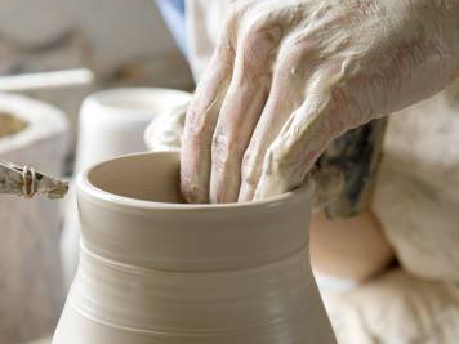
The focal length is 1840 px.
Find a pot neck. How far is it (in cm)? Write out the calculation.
Position in the image: (183, 222)
Endpoints: (80, 209), (307, 237)
Size in pixels = √((307 - 80)² + (237 - 209)²) = 229 px
Physical size ≈ 10.8 cm
Depth = focal length × physical size / size in pixels = 1840 × 10.8 / 229 = 86.8 cm
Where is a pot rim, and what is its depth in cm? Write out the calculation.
Position in the image: (177, 208)
Endpoints: (76, 184), (308, 197)
Size in pixels = √((308 - 76)² + (197 - 184)²) = 232 px
Physical size ≈ 11.1 cm
Depth = focal length × physical size / size in pixels = 1840 × 11.1 / 232 = 88.0 cm
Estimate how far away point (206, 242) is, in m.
0.859
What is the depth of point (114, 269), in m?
0.879
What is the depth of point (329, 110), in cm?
92.1
